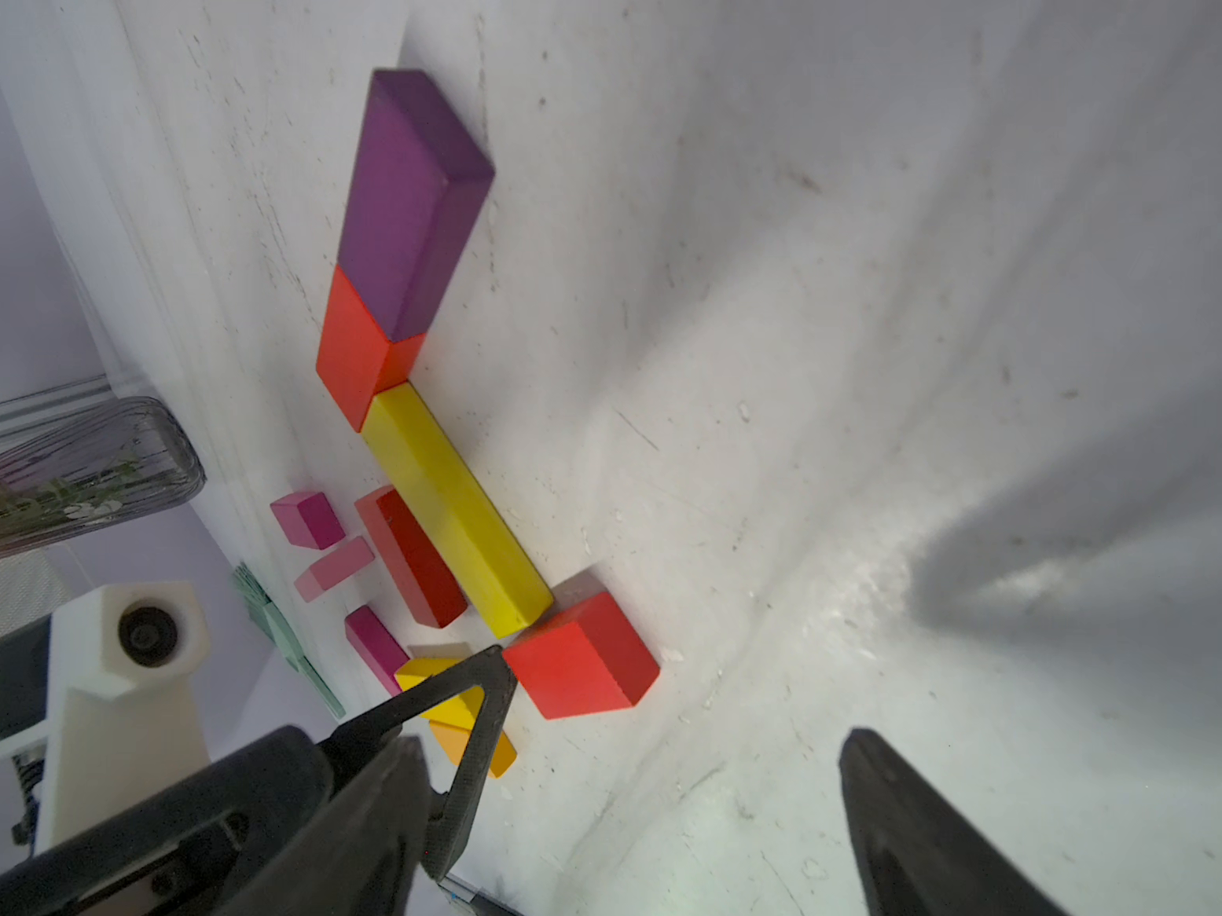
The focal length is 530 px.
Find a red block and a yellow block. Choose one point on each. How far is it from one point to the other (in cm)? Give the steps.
Red block: pixel (584, 665), depth ≈ 16.2 cm
Yellow block: pixel (489, 564), depth ≈ 17.9 cm
Difference in the image plane ≈ 4.2 cm
Depth difference = 17.9 − 16.2 = 1.7 cm
Distance = √(difference in the image plane² + depth difference²) = √(4.2² + 1.7²) = 4.5 cm
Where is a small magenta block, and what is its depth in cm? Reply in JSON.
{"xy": [306, 515], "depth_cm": 29.9}
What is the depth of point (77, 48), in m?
0.257
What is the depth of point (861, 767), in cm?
8.8
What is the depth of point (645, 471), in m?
0.134
